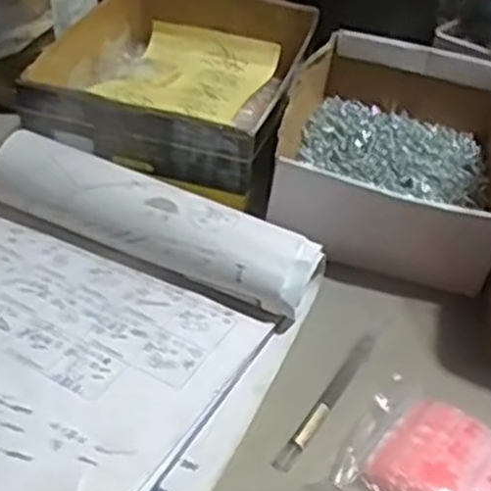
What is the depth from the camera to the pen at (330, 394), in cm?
43.2
